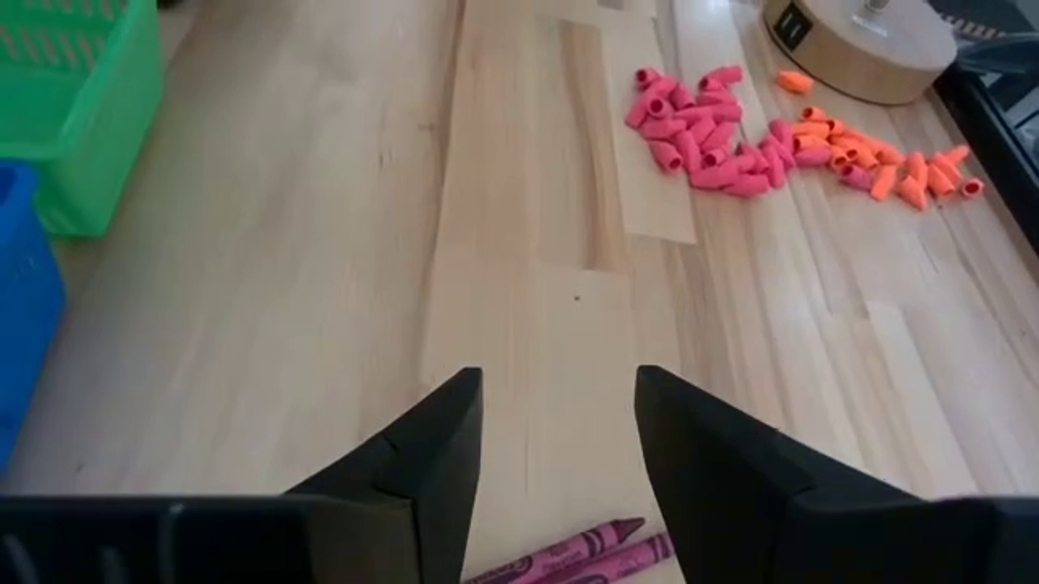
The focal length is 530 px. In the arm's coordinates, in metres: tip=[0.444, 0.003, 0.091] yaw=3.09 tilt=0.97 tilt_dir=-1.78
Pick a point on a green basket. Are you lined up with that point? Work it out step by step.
Green basket: at (81, 49)
Spot straight below the gripper: (485, 493)
Offset right in the image ≈ -0.189 m
Offset up in the image ≈ 0.167 m
Image right, in the arm's axes = (cos(yaw), sin(yaw)) = (cos(3.09), sin(3.09)) = (-0.999, 0.052)
Image up, in the arm's axes = (-sin(yaw), cos(yaw)) = (-0.052, -0.999)
Move = offset right · image right + offset up · image up = -0.189 · (-0.999, 0.052) + 0.167 · (-0.052, -0.999) = (0.180, -0.177) m
New position = tip + move = (0.444, 0.003) + (0.180, -0.177) = (0.624, -0.174) m
Length of the move = √(0.180² + (-0.177)²) = 0.252 m
Lined up (within 0.02 m)? 0.252 ≥ 0.02, so no
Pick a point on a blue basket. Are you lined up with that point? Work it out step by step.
Blue basket: at (30, 278)
Spot straight below the gripper: (485, 493)
Offset right in the image ≈ -0.144 m
Offset up in the image ≈ 0.043 m
Image right, in the arm's axes = (cos(yaw), sin(yaw)) = (cos(3.09), sin(3.09)) = (-0.999, 0.052)
Image up, in the arm's axes = (-sin(yaw), cos(yaw)) = (-0.052, -0.999)
Move = offset right · image right + offset up · image up = -0.144 · (-0.999, 0.052) + 0.043 · (-0.052, -0.999) = (0.142, -0.050) m
New position = tip + move = (0.444, 0.003) + (0.142, -0.050) = (0.586, -0.047) m
Length of the move = √(0.142² + (-0.050)²) = 0.151 m
Lined up (within 0.02 m)? 0.151 ≥ 0.02, so no
